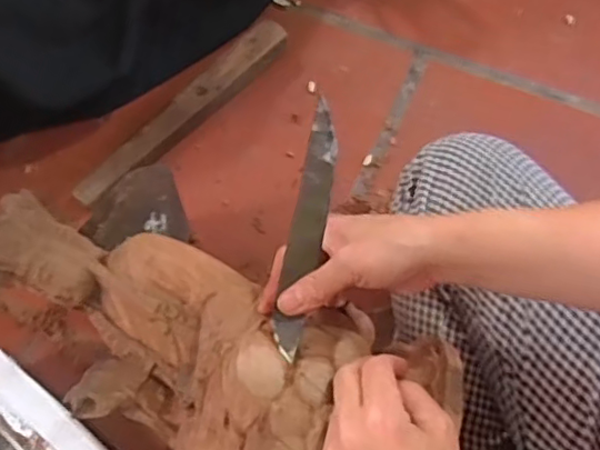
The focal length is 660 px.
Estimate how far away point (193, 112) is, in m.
0.774
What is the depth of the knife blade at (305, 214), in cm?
47.5
